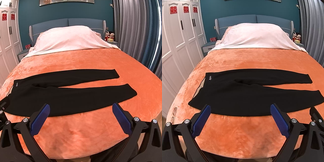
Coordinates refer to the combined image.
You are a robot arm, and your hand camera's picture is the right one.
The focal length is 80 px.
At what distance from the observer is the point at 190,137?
4.3 centimetres

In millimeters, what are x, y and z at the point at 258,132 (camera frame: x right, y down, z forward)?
(70, 230, 284)

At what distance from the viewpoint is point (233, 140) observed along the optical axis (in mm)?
260

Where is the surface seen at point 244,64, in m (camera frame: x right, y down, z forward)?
(0.015, -0.159, 0.719)

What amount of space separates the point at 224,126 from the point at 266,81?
1.239 ft

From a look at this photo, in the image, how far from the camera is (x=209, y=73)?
60.9 cm

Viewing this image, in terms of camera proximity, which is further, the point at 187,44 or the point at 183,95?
the point at 187,44

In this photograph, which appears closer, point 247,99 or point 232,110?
point 232,110

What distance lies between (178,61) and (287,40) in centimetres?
194.8

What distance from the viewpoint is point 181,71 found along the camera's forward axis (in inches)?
42.43

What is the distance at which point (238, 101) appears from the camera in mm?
398

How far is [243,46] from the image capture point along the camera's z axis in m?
1.100

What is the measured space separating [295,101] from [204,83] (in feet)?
2.059

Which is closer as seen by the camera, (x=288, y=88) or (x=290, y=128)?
(x=290, y=128)

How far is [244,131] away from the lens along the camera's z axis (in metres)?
0.293

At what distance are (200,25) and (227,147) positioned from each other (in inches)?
97.73

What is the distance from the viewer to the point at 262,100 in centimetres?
39.5
